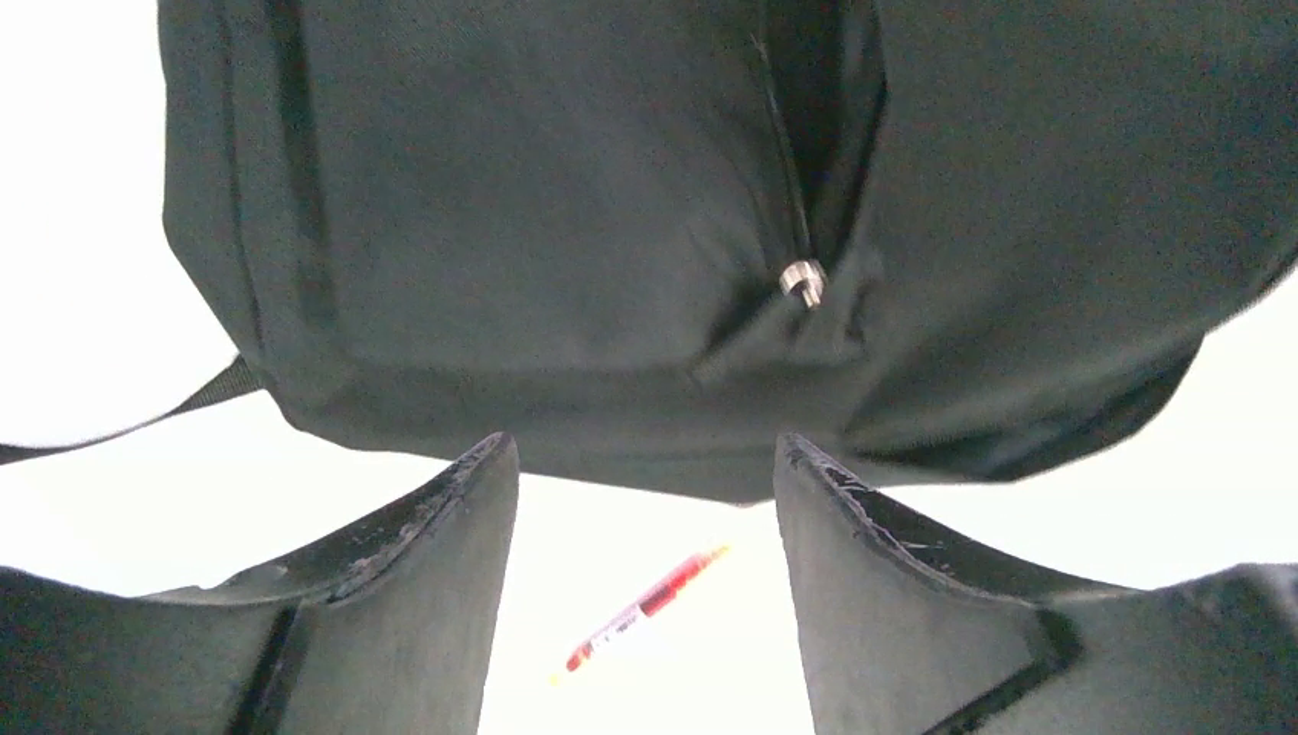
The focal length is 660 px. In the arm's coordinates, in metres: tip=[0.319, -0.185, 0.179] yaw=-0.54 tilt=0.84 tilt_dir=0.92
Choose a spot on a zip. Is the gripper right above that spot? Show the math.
Zip: at (804, 279)
Spot straight below the gripper: (619, 410)
Offset right in the image ≈ 0.055 m
Offset up in the image ≈ 0.044 m
Image right, in the arm's axes = (cos(yaw), sin(yaw)) = (cos(-0.54), sin(-0.54)) = (0.858, -0.514)
Image up, in the arm's axes = (-sin(yaw), cos(yaw)) = (0.514, 0.858)
Move = offset right × image right + offset up × image up = 0.055 × (0.858, -0.514) + 0.044 × (0.514, 0.858) = (0.070, 0.009) m
New position = tip + move = (0.319, -0.185) + (0.070, 0.009) = (0.389, -0.176) m
Length of the move = √(0.070² + 0.009²) = 0.071 m
Lined up (within 0.02 m)? 0.071 ≥ 0.02, so no
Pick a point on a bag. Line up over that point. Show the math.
Bag: at (642, 233)
Spot straight below the gripper: (619, 410)
Offset right in the image ≈ 0.006 m
Offset up in the image ≈ 0.058 m
Image right, in the arm's axes = (cos(yaw), sin(yaw)) = (cos(-0.54), sin(-0.54)) = (0.858, -0.514)
Image up, in the arm's axes = (-sin(yaw), cos(yaw)) = (0.514, 0.858)
Move = offset right × image right + offset up × image up = 0.006 × (0.858, -0.514) + 0.058 × (0.514, 0.858) = (0.035, 0.047) m
New position = tip + move = (0.319, -0.185) + (0.035, 0.047) = (0.354, -0.138) m
Length of the move = √(0.035² + 0.047²) = 0.059 m
Lined up before the move (within 0.02 m)? 0.059 ≥ 0.02, so no
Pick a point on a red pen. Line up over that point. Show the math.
Red pen: at (665, 590)
Spot straight below the gripper: (619, 410)
Offset right in the image ≈ 0.028 m
Offset up in the image ≈ -0.102 m
Image right, in the arm's axes = (cos(yaw), sin(yaw)) = (cos(-0.54), sin(-0.54)) = (0.858, -0.514)
Image up, in the arm's axes = (-sin(yaw), cos(yaw)) = (0.514, 0.858)
Move = offset right × image right + offset up × image up = 0.028 × (0.858, -0.514) + (-0.102) × (0.514, 0.858) = (-0.028, -0.102) m
New position = tip + move = (0.319, -0.185) + (-0.028, -0.102) = (0.291, -0.287) m
Length of the move = √((-0.028)² + (-0.102)²) = 0.106 m
Lined up before the move (within 0.02 m)? 0.106 ≥ 0.02, so no
